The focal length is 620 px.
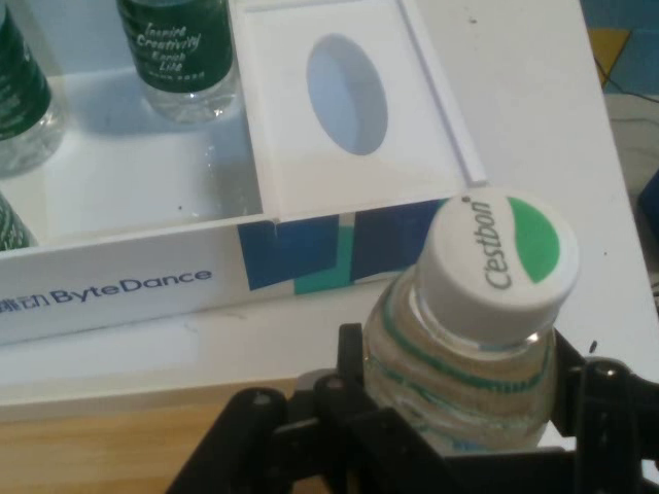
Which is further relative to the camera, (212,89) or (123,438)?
(212,89)

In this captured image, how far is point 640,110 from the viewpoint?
48.17 inches

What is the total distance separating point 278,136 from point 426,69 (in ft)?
0.298

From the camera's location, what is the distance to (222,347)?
328 millimetres

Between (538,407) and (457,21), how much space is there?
1.262 ft

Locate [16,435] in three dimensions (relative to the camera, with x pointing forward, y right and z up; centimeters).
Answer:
(29.7, -14.8, -9.0)

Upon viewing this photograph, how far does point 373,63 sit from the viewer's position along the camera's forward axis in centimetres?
34.2

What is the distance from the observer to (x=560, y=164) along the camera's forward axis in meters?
0.404

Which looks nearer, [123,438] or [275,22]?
[123,438]

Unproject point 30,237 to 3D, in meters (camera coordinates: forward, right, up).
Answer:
(0.334, -0.159, 0.005)

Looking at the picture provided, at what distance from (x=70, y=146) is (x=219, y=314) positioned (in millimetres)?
154

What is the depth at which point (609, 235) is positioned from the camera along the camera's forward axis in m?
0.377

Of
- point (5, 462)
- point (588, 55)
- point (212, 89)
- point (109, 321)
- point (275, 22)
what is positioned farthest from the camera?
point (588, 55)

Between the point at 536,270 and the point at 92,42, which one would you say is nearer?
the point at 536,270

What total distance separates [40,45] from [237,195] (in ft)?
0.536

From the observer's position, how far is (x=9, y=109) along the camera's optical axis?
1.117 ft

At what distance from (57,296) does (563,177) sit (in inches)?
11.93

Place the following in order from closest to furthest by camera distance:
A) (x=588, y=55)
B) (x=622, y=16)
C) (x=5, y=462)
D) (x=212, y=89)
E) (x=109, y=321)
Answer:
(x=5, y=462) < (x=109, y=321) < (x=212, y=89) < (x=588, y=55) < (x=622, y=16)

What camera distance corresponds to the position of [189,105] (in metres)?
0.387

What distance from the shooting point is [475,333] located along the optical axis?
0.141 metres

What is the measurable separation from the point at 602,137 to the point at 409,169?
0.615 feet

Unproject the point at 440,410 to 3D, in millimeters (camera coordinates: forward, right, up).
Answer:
(156, 27, -41)

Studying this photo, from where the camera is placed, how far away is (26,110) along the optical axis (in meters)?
0.349
